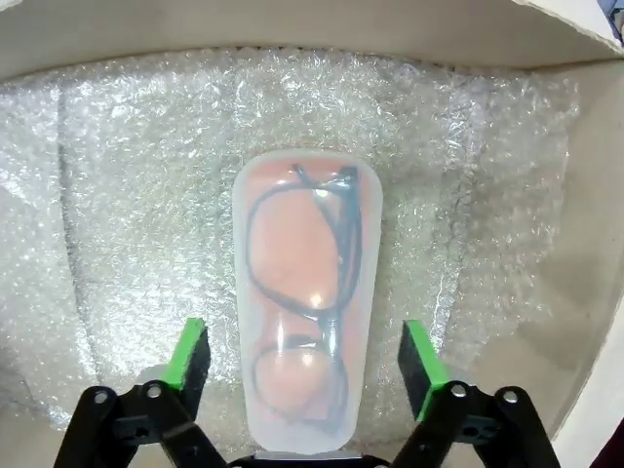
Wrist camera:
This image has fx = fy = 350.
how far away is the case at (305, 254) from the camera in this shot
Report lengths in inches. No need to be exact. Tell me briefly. I'd say 6 inches.
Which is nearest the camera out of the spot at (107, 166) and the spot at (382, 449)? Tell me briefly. The spot at (107, 166) is closer to the camera.
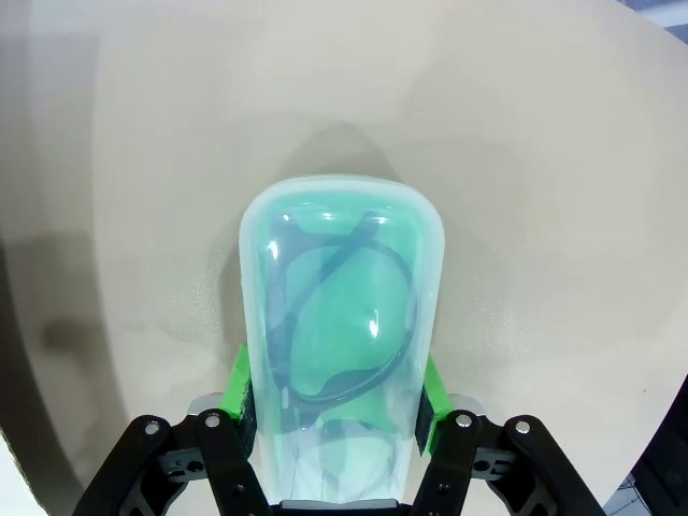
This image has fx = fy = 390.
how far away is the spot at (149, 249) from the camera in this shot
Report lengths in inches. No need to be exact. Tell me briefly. I'd say 5 inches.
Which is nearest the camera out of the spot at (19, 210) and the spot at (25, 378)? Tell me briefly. The spot at (19, 210) is closer to the camera.
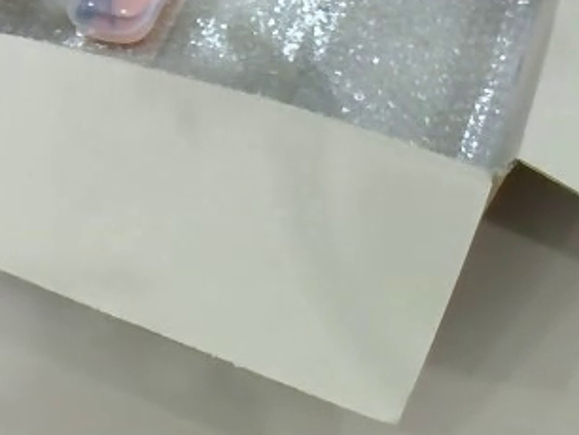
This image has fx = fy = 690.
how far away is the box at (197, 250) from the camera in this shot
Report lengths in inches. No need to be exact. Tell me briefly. I'd say 13 inches.
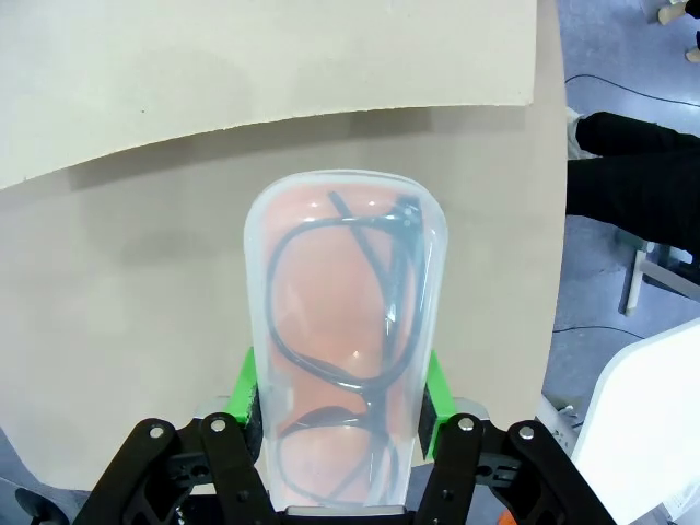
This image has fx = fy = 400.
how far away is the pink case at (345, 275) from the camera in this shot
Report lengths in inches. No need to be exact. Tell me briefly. I'd say 5 inches.
